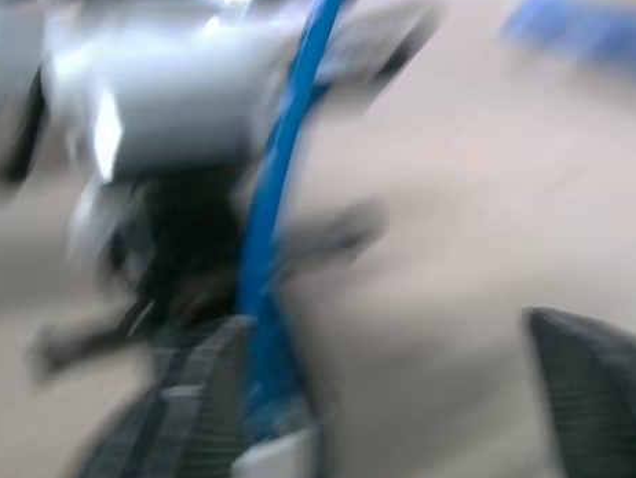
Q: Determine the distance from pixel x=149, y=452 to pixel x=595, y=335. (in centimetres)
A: 6.5 centimetres
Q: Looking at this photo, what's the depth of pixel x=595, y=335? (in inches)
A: 3.1 inches
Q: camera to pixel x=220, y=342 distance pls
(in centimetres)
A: 8.5 centimetres
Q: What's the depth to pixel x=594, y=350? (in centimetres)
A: 7.5 centimetres
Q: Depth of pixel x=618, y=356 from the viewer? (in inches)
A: 2.9 inches
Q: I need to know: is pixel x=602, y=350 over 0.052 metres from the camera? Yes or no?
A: yes
